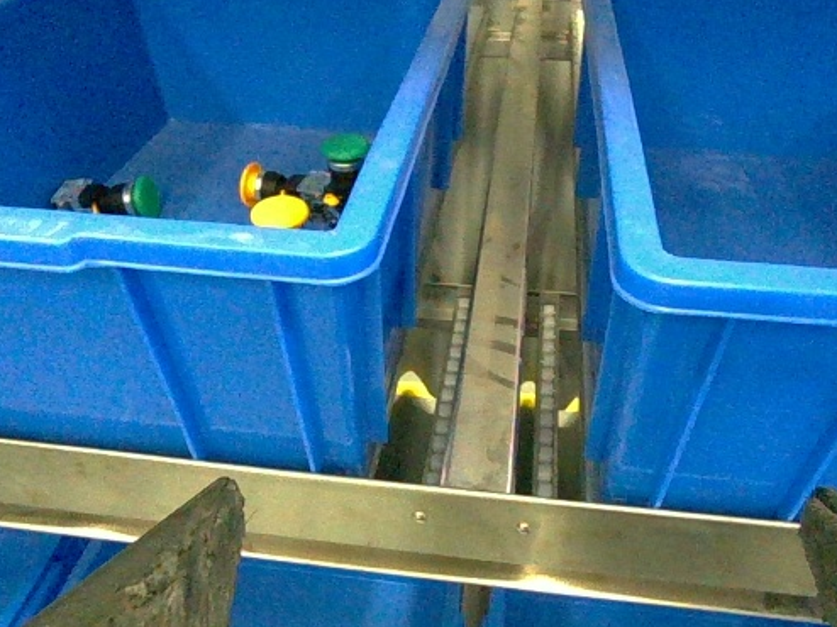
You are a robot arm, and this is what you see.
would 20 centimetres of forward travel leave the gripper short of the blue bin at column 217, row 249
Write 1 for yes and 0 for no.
0

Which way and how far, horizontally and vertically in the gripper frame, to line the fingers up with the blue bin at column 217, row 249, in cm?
In the tool frame, pointing the fingers straight at the blue bin at column 217, row 249 calls for a shift of 10.1 centimetres left and 2.8 centimetres down.

